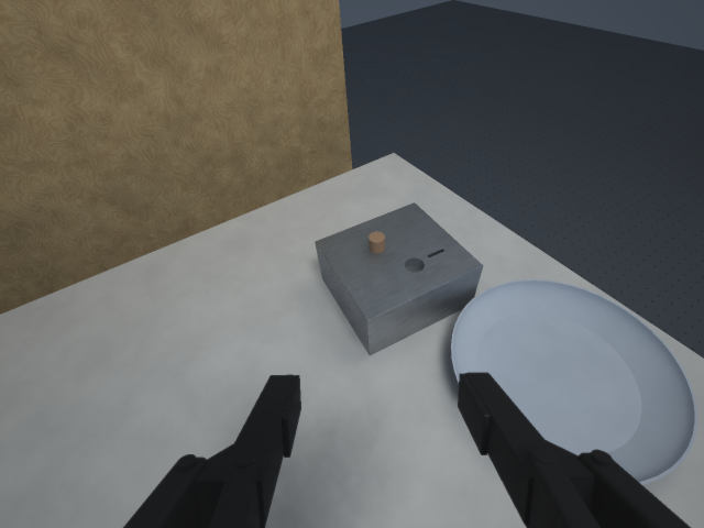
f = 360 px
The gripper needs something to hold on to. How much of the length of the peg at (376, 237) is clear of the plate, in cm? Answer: 1.9
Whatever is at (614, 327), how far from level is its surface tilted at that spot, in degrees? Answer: 38
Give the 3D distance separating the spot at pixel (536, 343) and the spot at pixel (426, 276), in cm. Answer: 16.1
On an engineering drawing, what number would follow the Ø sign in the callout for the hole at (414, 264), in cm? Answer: 2.4
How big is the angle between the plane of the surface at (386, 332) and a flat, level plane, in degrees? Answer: 90
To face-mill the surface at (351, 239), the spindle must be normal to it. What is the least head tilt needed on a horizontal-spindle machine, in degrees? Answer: 90
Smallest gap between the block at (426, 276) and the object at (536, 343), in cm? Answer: 0.7
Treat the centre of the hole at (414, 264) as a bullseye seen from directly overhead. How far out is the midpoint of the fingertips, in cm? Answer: 24.5
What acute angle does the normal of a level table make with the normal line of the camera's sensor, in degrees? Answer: 43
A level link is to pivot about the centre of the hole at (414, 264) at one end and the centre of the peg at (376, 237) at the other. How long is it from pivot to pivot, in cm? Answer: 5.5
